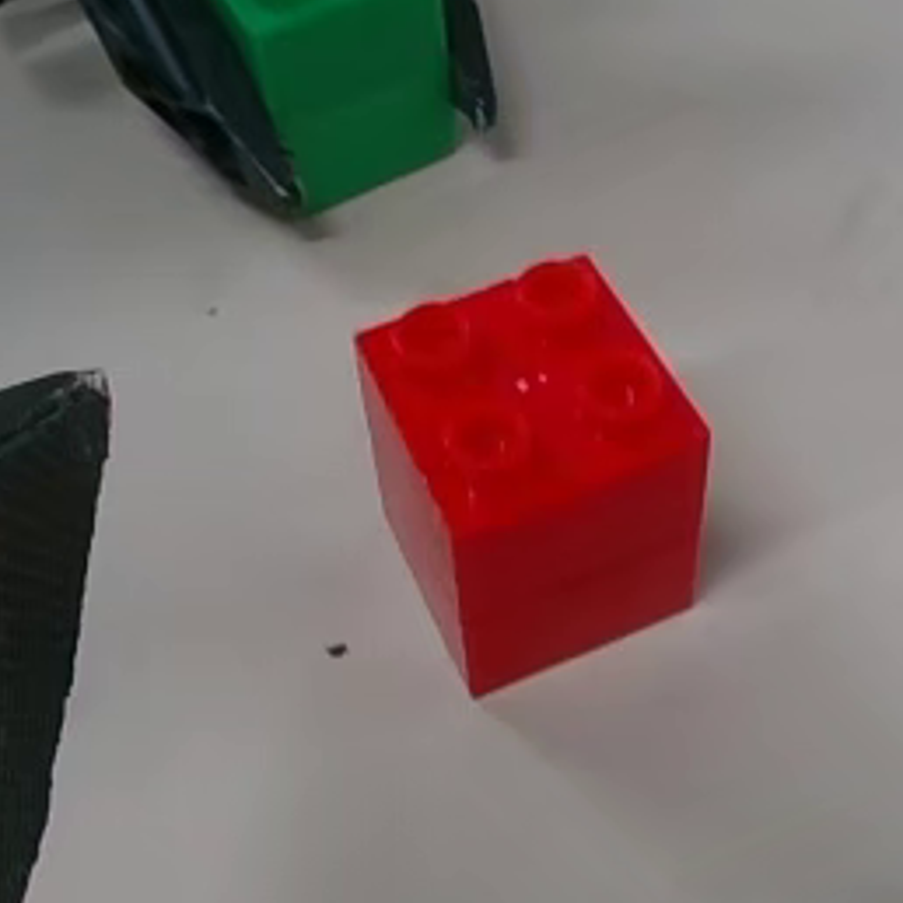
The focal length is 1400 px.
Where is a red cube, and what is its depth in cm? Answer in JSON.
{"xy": [537, 439], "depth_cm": 14.8}
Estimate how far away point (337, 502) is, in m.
0.186
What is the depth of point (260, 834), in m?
0.155
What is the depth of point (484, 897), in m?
0.149
